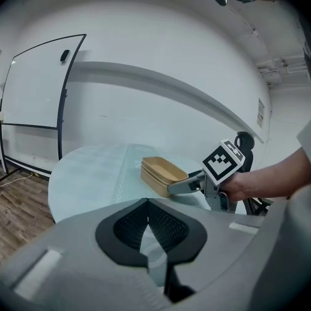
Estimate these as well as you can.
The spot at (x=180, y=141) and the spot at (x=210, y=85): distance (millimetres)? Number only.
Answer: 785
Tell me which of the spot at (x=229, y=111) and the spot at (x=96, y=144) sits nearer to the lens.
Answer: spot at (x=96, y=144)
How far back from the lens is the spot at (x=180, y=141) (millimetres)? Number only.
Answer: 1132
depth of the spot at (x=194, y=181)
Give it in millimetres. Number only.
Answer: 206
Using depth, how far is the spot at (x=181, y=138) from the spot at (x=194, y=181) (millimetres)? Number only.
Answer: 986
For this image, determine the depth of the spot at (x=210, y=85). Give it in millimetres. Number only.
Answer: 833
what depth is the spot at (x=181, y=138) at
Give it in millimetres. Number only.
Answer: 1124
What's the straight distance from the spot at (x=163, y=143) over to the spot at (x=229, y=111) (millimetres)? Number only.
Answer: 1081
